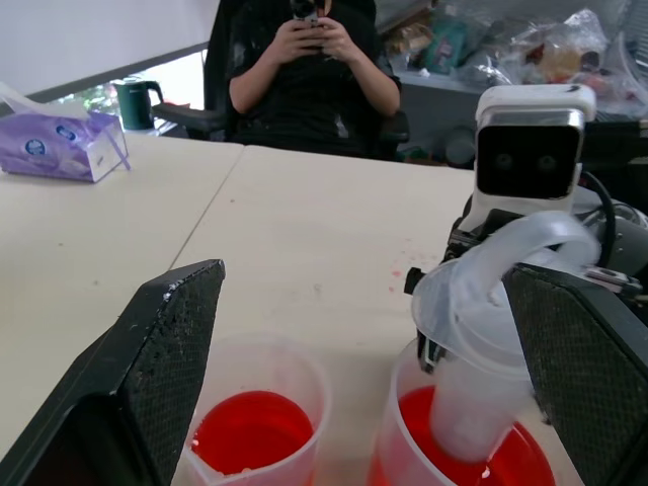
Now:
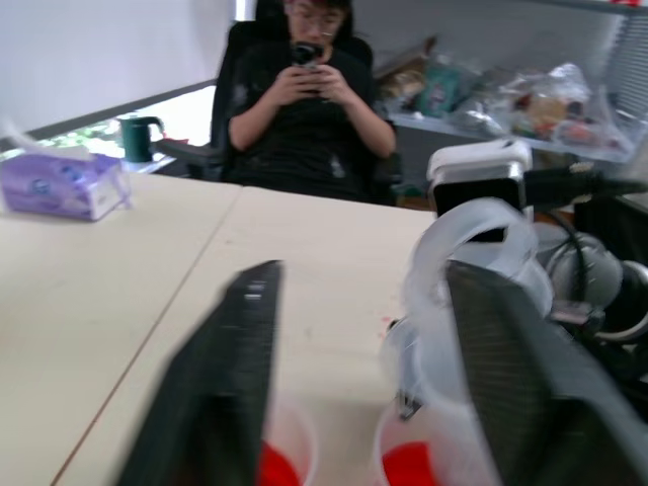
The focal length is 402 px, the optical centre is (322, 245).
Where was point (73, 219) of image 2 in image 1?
[71, 181]
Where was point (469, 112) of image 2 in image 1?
[478, 67]
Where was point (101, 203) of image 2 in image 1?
[100, 163]
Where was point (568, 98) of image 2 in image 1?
[583, 48]
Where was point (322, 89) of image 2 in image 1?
[324, 45]
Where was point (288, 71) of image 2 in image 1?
[287, 25]
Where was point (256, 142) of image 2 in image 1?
[257, 103]
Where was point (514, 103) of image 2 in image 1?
[526, 56]
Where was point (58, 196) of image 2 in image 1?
[54, 157]
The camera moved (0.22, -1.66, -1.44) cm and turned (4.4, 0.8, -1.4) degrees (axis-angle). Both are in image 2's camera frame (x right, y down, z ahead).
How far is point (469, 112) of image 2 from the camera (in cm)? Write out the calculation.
Same point in image 1: (478, 67)
Lens distortion: small
With the camera's turn undone = (478, 67) rotated by (-4.4, -0.8, 1.4) degrees = (471, 107)
Parallax in y = 107 − 112 = -5 px, too small to triangulate
Depth by eye ≈ 137.5 cm
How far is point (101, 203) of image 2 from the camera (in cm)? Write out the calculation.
Same point in image 1: (100, 163)
Lens distortion: small
With the camera's turn undone = (100, 163) rotated by (-4.4, -0.8, 1.4) degrees = (97, 189)
Parallax in y = 189 − 203 = -14 px
Pixels from centre = 189 − 245 = -56 px
Depth = (focal length × move down − pixels from centre × move ahead) ÷ parallax = (402 × (-1.66) − (-56) × (-1.44)) ÷ (-14) = (-667.32 − 80.64) ÷ (-14) = -747.96 ÷ (-14) = 53.4 cm
